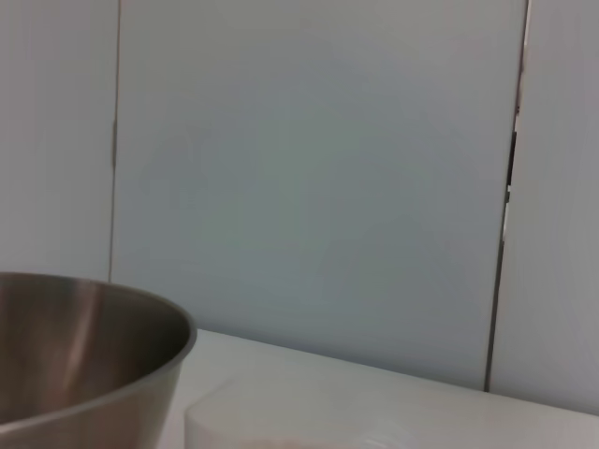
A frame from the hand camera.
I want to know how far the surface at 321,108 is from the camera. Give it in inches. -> 20.3 in.
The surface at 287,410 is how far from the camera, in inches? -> 15.6 in.
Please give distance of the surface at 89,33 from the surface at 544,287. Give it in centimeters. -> 52.2 cm.
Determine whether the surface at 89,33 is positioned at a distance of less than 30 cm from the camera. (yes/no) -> No.
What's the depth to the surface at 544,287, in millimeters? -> 458 mm.
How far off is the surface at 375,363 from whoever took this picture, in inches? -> 20.5 in.
